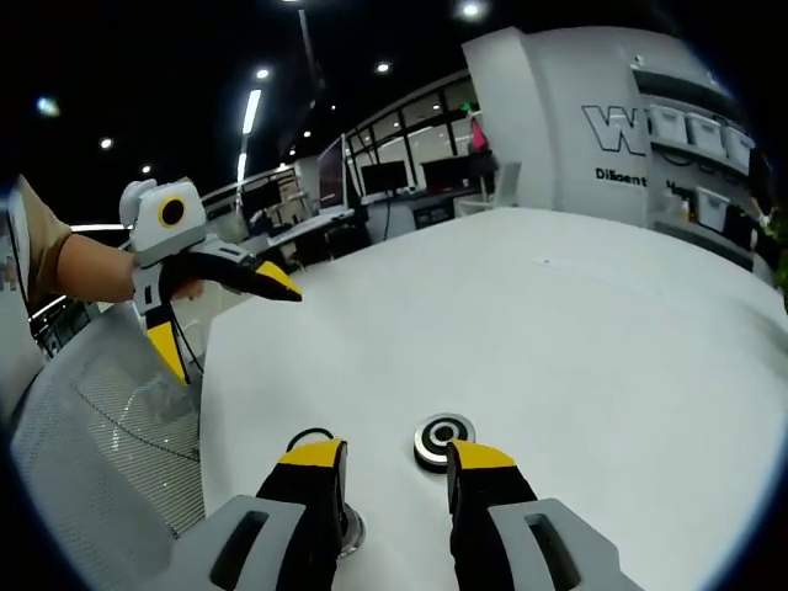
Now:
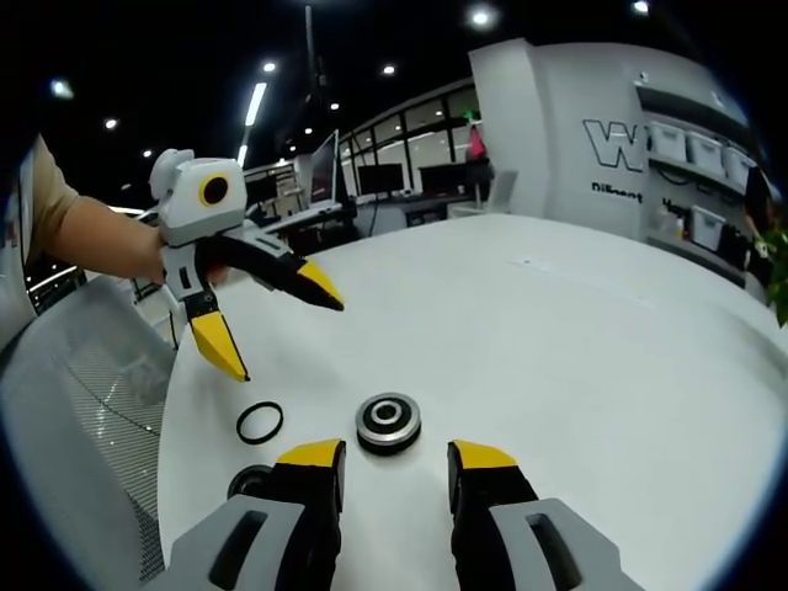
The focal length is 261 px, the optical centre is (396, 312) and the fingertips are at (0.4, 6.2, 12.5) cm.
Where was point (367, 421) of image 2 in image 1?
[423, 442]
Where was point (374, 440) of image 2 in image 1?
[431, 459]
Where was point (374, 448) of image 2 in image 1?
[432, 467]
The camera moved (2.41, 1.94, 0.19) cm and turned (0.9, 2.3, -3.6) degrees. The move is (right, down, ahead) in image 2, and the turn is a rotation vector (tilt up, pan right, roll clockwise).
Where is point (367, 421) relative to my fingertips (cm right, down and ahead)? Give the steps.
Match in image 1: (423, 442)
Lens distortion: too large to triangulate
Depth ≈ 15.2 cm
Right of the camera ≈ -1.8 cm
Down from the camera ≈ 6.8 cm
From the fingertips = (right, down, depth) − fingertips = (-1.8, 6.8, 15.2) − (0.4, 6.2, 12.5) = (-2.2, 0.6, 2.7) cm
Between the fingers? no
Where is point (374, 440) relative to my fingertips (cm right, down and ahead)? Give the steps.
Match in image 1: (431, 459)
Lens distortion: too large to triangulate
Depth ≈ 14.1 cm
Right of the camera ≈ -1.3 cm
Down from the camera ≈ 7.5 cm
From the fingertips = (right, down, depth) − fingertips = (-1.3, 7.5, 14.1) − (0.4, 6.2, 12.5) = (-1.7, 1.3, 1.6) cm
Between the fingers? no
